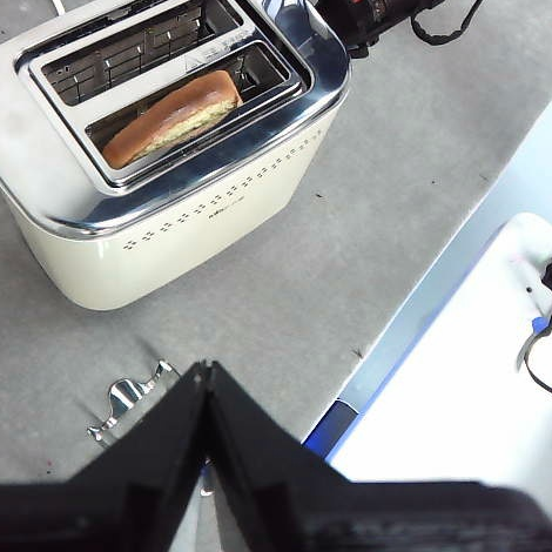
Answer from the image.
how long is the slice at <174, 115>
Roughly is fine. 9 cm.
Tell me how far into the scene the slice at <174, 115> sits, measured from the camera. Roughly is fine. 31 cm.
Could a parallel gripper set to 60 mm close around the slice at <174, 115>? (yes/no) Yes.
